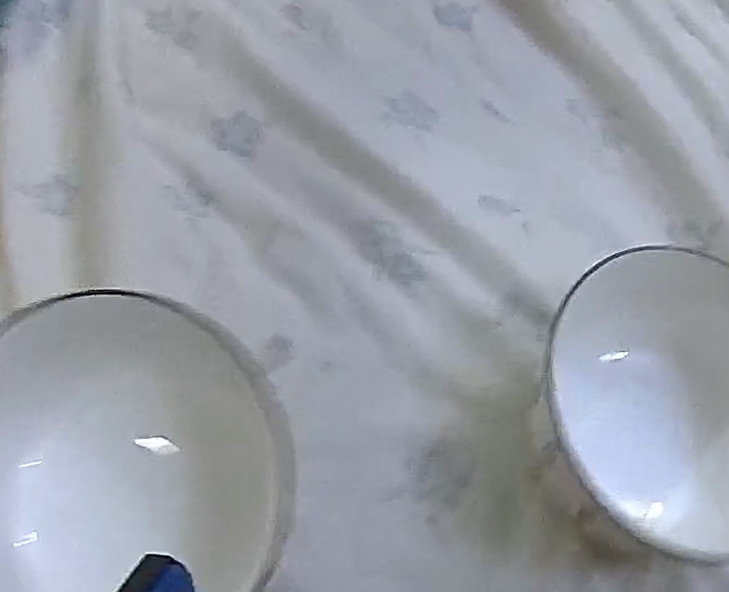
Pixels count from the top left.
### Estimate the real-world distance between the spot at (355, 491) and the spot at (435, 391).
approximately 0.048 m

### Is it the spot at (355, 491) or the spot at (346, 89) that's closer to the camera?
the spot at (355, 491)

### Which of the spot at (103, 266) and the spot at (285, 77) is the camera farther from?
the spot at (285, 77)

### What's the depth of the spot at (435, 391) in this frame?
approximately 0.249 m

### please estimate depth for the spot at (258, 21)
approximately 0.317 m

